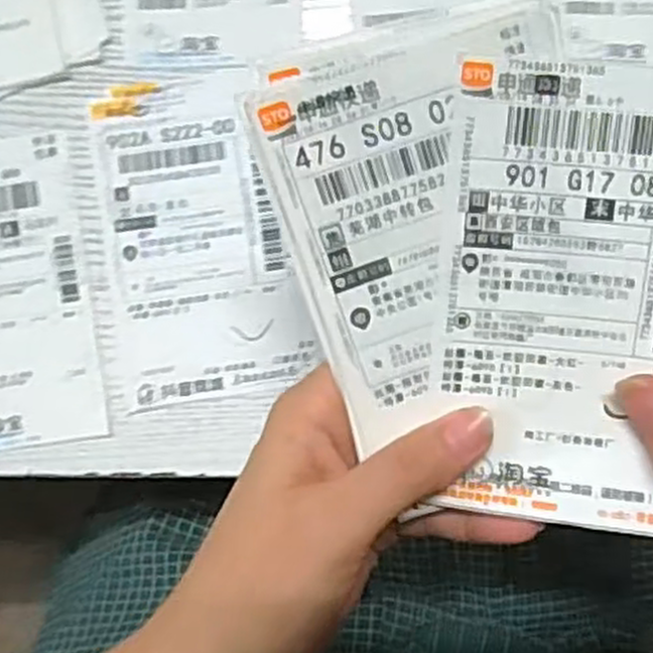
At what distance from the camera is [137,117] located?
0.345 m

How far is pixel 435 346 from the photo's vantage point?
233 mm

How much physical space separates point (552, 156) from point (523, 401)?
72 millimetres

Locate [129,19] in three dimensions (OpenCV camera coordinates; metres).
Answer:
(-0.083, -0.130, 0.344)

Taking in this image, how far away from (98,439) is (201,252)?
8.9 centimetres

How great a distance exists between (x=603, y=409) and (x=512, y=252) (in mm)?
54

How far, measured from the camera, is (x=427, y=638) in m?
0.387

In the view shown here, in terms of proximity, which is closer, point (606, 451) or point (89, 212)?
point (606, 451)

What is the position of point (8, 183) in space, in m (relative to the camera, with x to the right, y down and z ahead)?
(-0.133, -0.061, 0.351)

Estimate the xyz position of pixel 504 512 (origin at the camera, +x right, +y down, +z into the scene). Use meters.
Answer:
(0.053, 0.056, 0.239)

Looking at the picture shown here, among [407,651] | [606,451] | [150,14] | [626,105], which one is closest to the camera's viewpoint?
[626,105]

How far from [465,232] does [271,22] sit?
0.167 m

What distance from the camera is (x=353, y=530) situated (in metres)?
0.223

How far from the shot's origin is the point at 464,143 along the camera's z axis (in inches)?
8.48

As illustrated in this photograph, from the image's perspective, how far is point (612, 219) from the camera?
0.711ft

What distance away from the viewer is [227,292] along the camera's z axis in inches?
13.55

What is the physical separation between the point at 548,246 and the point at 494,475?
0.070 metres

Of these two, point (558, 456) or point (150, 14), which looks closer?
point (558, 456)

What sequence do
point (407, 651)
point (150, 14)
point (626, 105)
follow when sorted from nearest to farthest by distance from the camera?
point (626, 105), point (150, 14), point (407, 651)

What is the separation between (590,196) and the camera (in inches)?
8.51

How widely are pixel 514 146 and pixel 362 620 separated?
0.261 m

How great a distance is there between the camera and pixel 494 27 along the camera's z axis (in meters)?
0.206

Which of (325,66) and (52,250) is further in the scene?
(52,250)
